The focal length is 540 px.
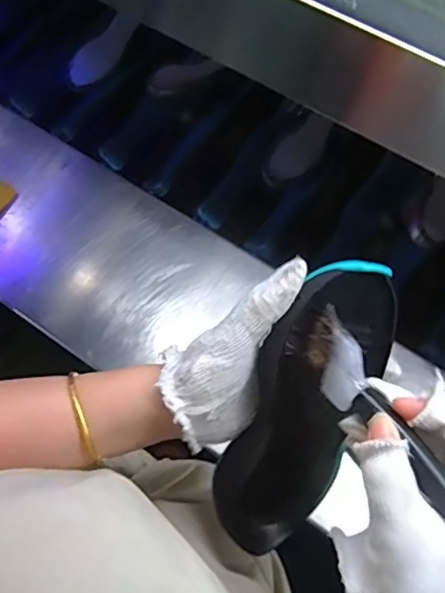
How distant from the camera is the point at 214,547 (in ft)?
1.366

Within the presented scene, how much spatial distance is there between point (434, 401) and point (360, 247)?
568mm

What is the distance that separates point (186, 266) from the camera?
0.744m

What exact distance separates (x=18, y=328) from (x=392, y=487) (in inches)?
27.25

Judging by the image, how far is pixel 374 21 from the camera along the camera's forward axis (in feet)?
1.107

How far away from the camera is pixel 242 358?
0.335 m

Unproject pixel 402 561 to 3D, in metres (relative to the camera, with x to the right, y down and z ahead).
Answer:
(0.084, 0.122, 0.261)

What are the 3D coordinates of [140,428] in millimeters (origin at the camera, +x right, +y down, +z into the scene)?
(-51, 82, 357)

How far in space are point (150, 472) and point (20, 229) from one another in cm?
45.2

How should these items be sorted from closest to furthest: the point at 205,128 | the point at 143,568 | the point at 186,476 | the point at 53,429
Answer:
the point at 143,568, the point at 53,429, the point at 186,476, the point at 205,128

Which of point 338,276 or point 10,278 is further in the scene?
point 10,278

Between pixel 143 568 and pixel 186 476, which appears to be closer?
pixel 143 568

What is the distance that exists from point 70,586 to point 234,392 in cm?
15.2

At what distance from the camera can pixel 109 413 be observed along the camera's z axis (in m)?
0.359

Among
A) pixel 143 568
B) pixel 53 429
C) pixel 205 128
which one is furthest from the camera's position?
pixel 205 128

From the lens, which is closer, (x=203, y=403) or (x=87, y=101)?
(x=203, y=403)

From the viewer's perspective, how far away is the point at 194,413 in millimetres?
345

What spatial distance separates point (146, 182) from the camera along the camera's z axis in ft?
2.853

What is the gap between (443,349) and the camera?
74.8 centimetres

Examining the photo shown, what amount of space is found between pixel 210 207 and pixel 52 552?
65.0 cm

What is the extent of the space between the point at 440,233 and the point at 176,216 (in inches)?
14.51

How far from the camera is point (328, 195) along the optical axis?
2.766 ft

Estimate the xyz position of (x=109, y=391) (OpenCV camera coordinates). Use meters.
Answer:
(-0.073, 0.060, 0.365)
